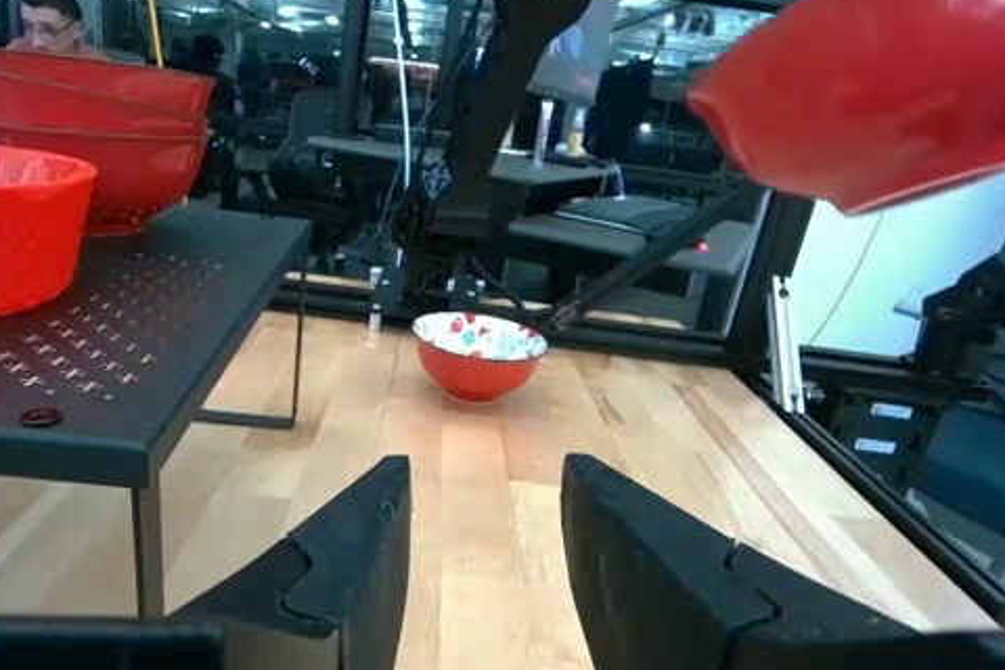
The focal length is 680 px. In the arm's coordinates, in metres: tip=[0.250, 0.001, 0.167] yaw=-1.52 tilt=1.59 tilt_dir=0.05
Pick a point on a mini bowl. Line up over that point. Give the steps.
Mini bowl: at (164, 88)
Spot straight below the gripper: below the picture
Error right in the picture ≈ -0.146 m
Error up in the picture ≈ 0.269 m
Picture right, in the arm's axes = (cos(yaw), sin(yaw)) = (cos(-1.52), sin(-1.52)) = (0.051, -0.999)
Picture up, in the arm's axes = (-sin(yaw), cos(yaw)) = (0.999, 0.051)
Move = error right · picture right + error up · picture up = -0.146 · (0.051, -0.999) + 0.269 · (0.999, 0.051) = (0.261, 0.160) m
Target = tip + move = (0.250, 0.001) + (0.261, 0.160) = (0.511, 0.161) m
Distance to move = √(0.261² + 0.160²) = 0.306 m
Already lined up (within 0.02 m)? 0.306 ≥ 0.02, so no
